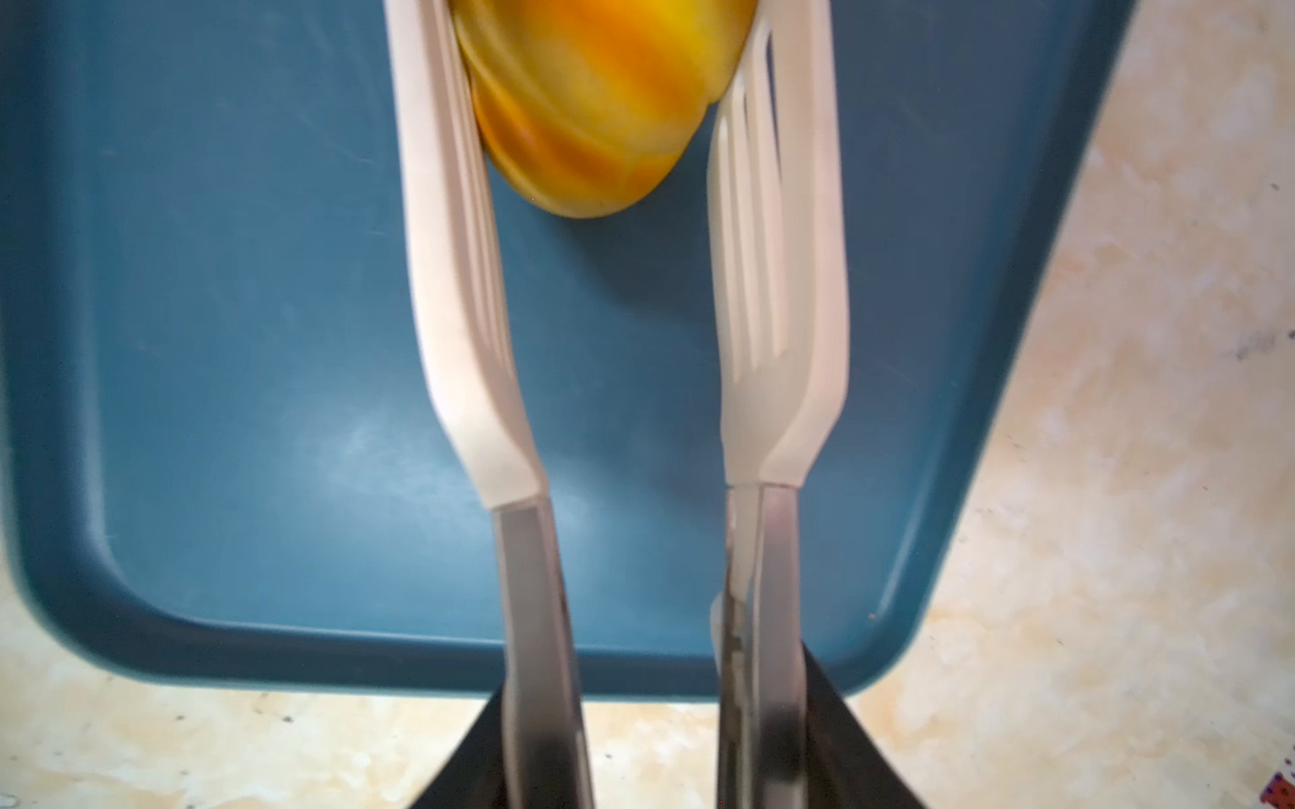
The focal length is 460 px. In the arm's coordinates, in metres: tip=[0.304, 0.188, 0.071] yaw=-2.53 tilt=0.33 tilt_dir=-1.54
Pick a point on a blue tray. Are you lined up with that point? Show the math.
Blue tray: at (249, 532)
Going straight down, the gripper lands at: (618, 526)
Gap right in the picture ~ -0.105 m
Gap up in the picture ~ 0.007 m
Picture right, in the arm's axes = (cos(yaw), sin(yaw)) = (cos(-2.53), sin(-2.53)) = (-0.819, -0.574)
Picture up, in the arm's axes = (-sin(yaw), cos(yaw)) = (0.574, -0.819)
Move = gap right * picture right + gap up * picture up = -0.105 * (-0.819, -0.574) + 0.007 * (0.574, -0.819) = (0.090, 0.055) m
New position = tip + move = (0.304, 0.188) + (0.090, 0.055) = (0.394, 0.243) m
Length of the move = sqrt(0.090**2 + 0.055**2) = 0.105 m
Lined up (within 0.02 m)? 0.105 >= 0.02, so no
